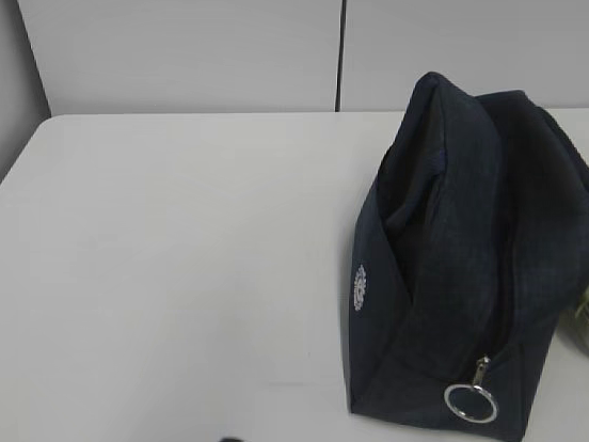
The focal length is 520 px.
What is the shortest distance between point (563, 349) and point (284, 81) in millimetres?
434

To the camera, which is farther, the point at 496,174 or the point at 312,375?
the point at 312,375

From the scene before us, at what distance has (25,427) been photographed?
35.1 cm

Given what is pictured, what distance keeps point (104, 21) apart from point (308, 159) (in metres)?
0.281

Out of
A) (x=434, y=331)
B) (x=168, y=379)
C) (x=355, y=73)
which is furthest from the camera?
(x=355, y=73)

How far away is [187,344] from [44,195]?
245 mm

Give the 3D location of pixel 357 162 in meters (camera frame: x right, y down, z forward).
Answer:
(0.073, -0.067, 0.598)

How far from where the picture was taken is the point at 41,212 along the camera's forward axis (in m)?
0.515

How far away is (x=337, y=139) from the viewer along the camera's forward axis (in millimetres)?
636

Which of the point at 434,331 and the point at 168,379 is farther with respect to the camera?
the point at 168,379

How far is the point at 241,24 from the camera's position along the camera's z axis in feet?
1.990

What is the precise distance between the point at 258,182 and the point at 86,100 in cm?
26.6

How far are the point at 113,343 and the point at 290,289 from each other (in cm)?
14.5

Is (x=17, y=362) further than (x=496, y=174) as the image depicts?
Yes

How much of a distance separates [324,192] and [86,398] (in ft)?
0.970

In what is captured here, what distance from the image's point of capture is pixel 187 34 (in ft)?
2.009

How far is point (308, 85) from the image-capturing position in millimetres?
667

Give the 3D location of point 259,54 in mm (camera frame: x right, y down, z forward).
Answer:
(-42, -202, 635)

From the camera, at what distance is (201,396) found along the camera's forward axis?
0.372 meters

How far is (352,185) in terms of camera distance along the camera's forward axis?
1.857ft

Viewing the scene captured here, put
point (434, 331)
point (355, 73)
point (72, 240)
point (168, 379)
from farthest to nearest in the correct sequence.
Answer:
1. point (355, 73)
2. point (72, 240)
3. point (168, 379)
4. point (434, 331)

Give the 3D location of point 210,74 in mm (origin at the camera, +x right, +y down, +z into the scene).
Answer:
(-103, -182, 648)

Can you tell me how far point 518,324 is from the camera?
10.78 inches
